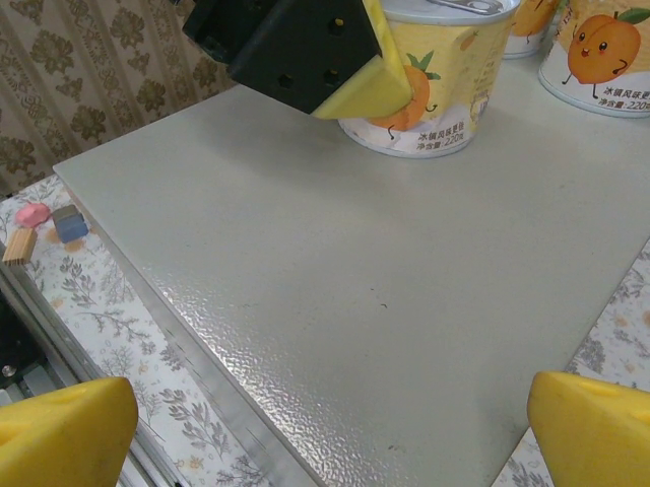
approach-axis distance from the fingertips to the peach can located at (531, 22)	0.204 m.
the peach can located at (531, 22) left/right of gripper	Right.
